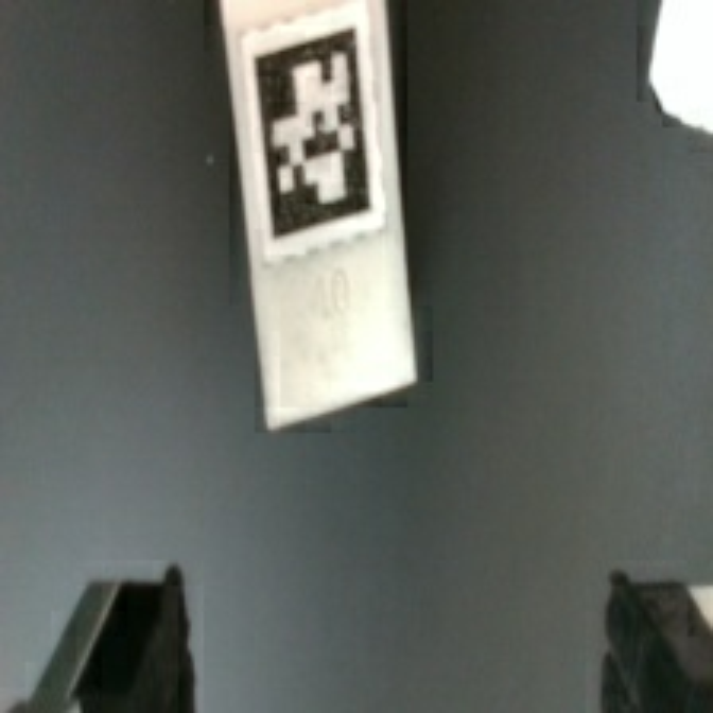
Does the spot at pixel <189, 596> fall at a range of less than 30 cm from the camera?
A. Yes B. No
A
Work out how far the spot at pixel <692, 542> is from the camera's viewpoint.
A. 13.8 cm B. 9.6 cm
A
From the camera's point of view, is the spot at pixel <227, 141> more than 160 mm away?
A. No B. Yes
A
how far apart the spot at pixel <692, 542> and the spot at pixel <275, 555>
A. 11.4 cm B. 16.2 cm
A
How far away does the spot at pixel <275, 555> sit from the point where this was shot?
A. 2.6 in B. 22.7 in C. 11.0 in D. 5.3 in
D
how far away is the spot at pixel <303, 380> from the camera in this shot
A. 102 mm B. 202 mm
A
